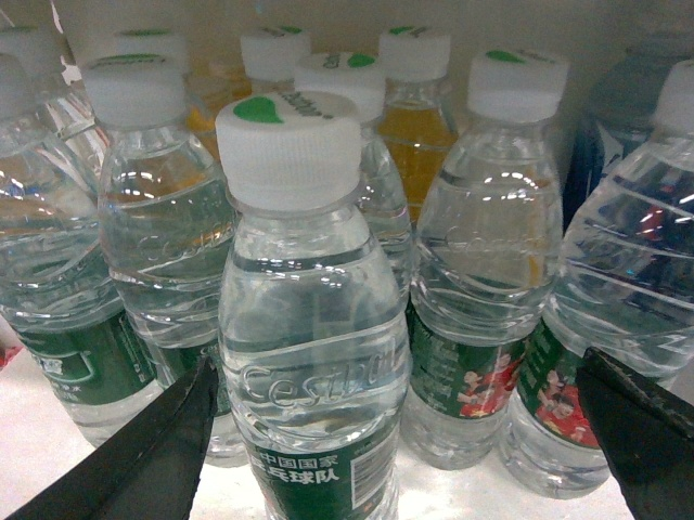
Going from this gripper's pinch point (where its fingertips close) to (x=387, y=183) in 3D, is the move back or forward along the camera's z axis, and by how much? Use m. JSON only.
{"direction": "forward", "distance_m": 0.070}

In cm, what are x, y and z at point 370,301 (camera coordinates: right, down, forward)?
(0.4, 0.8, 11.3)

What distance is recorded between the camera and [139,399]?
241 millimetres

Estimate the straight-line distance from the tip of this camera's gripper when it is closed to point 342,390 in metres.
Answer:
0.021

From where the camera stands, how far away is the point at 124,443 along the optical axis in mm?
72

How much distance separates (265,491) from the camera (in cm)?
14.4

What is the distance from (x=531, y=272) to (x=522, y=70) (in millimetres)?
76

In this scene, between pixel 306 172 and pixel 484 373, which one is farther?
pixel 484 373

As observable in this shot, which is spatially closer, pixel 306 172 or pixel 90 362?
pixel 306 172

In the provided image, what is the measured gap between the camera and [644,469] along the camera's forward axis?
0.082m

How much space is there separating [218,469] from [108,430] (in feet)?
0.221

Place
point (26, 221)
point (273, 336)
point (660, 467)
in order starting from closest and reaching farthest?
1. point (660, 467)
2. point (273, 336)
3. point (26, 221)

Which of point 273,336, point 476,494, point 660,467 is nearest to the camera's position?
point 660,467

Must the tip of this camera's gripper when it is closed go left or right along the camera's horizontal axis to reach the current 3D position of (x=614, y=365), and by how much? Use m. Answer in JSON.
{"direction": "right", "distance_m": 0.046}

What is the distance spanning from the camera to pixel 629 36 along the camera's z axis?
0.302 m

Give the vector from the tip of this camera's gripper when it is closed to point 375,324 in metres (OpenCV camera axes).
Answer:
(-0.003, -0.009, 0.014)

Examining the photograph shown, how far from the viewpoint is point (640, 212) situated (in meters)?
0.156

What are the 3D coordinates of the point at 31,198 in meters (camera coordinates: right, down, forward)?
(-0.131, -0.029, 0.175)

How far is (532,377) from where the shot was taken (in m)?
0.214

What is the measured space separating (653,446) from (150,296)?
0.171 meters

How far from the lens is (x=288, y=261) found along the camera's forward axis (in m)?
0.104

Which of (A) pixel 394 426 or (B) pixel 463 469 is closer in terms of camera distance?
(A) pixel 394 426

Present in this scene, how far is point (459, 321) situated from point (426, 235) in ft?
0.130

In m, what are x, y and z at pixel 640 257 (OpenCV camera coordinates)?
(0.105, -0.005, 0.158)

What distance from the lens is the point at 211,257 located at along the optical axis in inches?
6.95

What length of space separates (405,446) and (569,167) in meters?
0.268

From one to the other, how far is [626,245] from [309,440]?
5.23 inches
